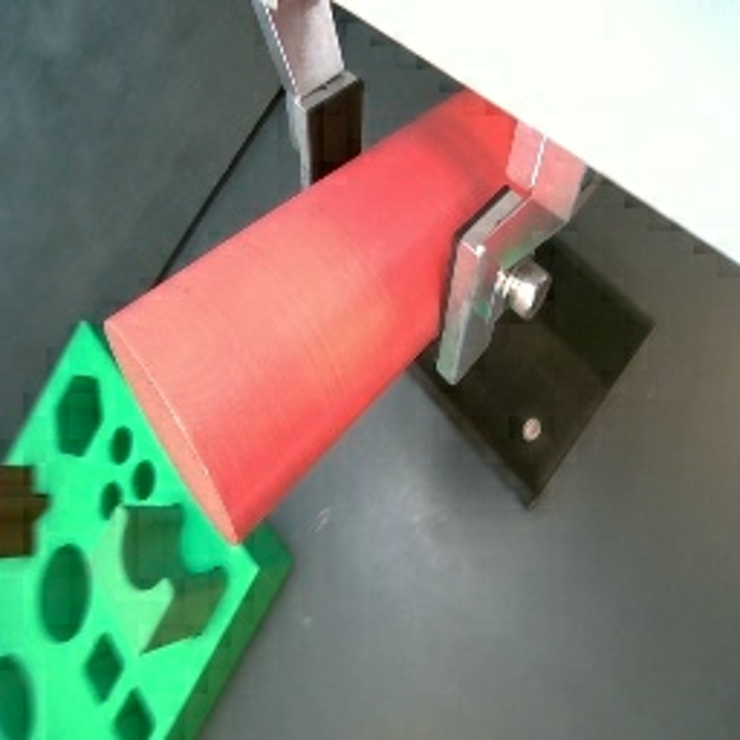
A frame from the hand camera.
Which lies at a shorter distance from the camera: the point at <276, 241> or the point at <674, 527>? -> point at <276, 241>
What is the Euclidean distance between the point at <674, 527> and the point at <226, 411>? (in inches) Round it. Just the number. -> 11
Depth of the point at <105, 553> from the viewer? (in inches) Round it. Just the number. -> 11
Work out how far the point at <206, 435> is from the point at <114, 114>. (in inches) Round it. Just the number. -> 14
